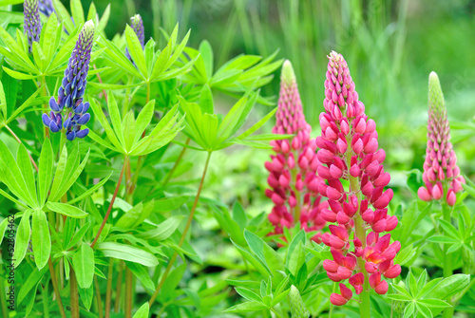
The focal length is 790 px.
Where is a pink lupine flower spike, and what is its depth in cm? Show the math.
Position in the image: (361, 192)
Endpoints: (336, 53), (367, 311)
Size in pixels = sqrt((367 - 336)^2 + (311 - 53)^2) = 260 px
Physical size: about 29.7 cm
Depth = focal length * physical size / size in pixels = 790 * 29.7 / 260 = 90.2 cm
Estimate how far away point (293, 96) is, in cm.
117.0
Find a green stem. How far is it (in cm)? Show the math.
Position in the image: (182, 234)
Endpoints: (150, 305), (211, 153)
Size in pixels = sqrt((211 - 150)^2 + (305 - 153)^2) = 164 px
Physical size: about 20.9 cm
Depth = focal length * physical size / size in pixels = 790 * 20.9 / 164 = 100.7 cm
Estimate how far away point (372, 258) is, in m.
0.896
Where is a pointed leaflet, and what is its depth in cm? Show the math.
Position in the image: (45, 171)
Endpoints: (42, 206), (47, 138)
Size in pixels = sqrt((47 - 42)^2 + (206 - 138)^2) = 68 px
Physical size: about 7.6 cm
Depth = focal length * physical size / size in pixels = 790 * 7.6 / 68 = 88.3 cm
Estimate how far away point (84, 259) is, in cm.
86.7
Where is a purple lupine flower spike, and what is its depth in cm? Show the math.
Position in the image: (73, 89)
Endpoints: (67, 139), (89, 20)
Size in pixels = sqrt((89 - 67)^2 + (139 - 20)^2) = 121 px
Physical size: about 13.4 cm
Depth = focal length * physical size / size in pixels = 790 * 13.4 / 121 = 87.5 cm
